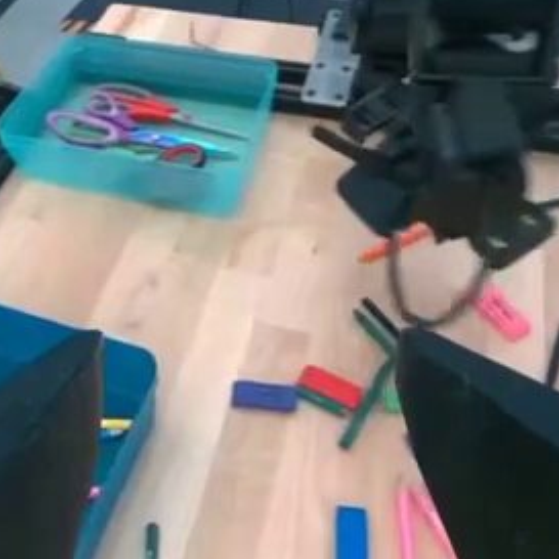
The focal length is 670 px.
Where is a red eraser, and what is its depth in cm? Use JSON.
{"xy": [318, 377], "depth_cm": 53.0}
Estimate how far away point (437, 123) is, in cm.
38.3
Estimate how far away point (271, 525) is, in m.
0.46
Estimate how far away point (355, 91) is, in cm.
74.0
